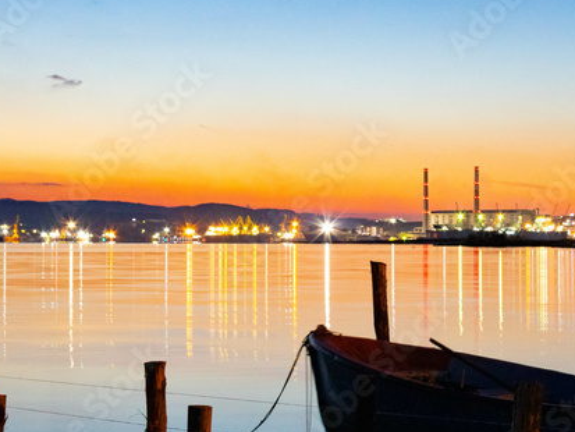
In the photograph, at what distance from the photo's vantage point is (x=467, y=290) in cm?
7562

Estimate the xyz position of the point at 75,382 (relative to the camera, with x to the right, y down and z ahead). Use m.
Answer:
(-5.16, 4.11, 28.46)

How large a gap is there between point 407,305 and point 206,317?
13491 millimetres

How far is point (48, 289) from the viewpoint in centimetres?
7598

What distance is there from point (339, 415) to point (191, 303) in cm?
4442

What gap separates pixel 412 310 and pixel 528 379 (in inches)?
1535

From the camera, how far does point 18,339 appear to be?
3964cm

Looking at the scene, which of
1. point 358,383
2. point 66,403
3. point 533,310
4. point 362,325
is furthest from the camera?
point 533,310

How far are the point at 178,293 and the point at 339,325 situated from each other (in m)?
26.9

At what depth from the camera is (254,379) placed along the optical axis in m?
28.7

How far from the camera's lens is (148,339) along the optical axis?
39.6 m

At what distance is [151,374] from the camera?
42.4ft

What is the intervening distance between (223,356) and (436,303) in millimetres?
29380

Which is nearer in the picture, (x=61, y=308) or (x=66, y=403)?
(x=66, y=403)

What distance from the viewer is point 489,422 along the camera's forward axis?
15.0 metres

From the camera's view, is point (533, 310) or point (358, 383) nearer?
point (358, 383)

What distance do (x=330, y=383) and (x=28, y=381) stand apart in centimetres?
1356

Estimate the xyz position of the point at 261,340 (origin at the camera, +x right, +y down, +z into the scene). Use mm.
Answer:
(-876, 4342, 39185)

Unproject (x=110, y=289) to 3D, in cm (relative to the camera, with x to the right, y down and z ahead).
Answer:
(-1177, 494, 7737)

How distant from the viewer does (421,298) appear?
218 ft

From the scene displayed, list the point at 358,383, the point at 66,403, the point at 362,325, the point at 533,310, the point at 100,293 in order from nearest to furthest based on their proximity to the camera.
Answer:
the point at 358,383 → the point at 66,403 → the point at 362,325 → the point at 533,310 → the point at 100,293

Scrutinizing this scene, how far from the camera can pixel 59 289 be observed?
76277 millimetres

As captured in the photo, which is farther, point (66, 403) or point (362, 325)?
point (362, 325)
